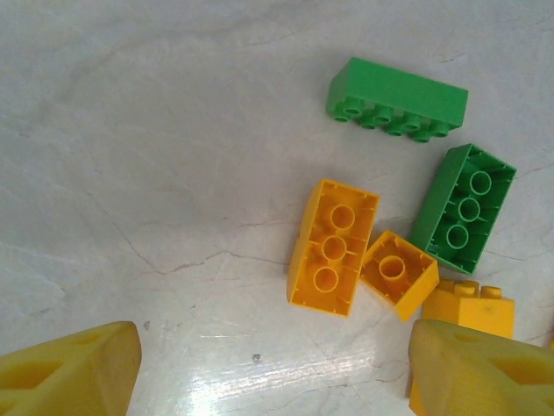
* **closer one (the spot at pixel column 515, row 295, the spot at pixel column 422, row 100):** spot at pixel column 422, row 100
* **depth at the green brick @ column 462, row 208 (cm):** 19
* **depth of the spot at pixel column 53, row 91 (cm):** 17
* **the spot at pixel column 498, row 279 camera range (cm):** 21
